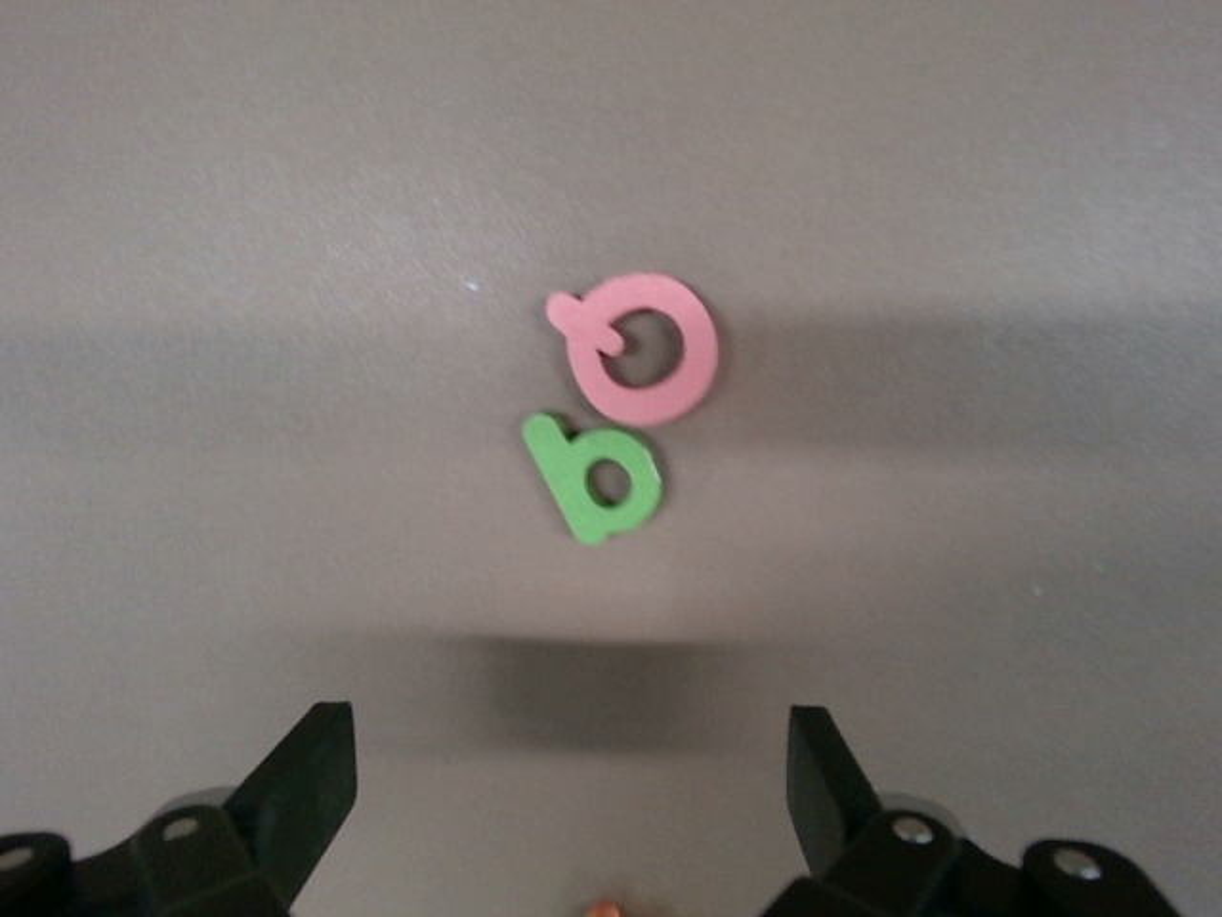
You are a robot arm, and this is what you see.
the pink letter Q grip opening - 32 mm
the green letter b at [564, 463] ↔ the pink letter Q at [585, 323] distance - 32 mm
